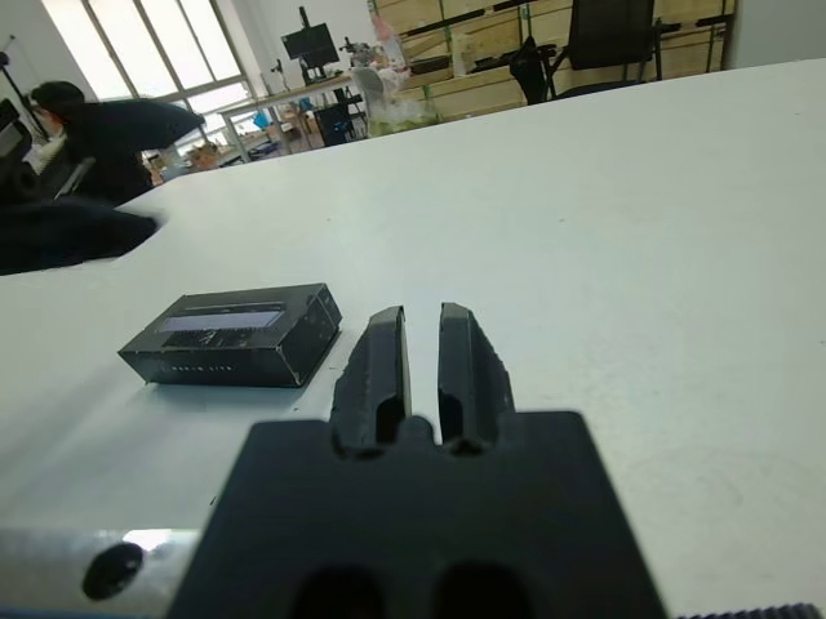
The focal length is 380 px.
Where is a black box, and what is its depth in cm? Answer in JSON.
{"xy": [267, 335], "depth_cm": 18.5}
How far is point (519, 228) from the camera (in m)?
0.277
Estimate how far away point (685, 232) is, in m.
0.224
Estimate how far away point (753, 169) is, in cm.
26.8
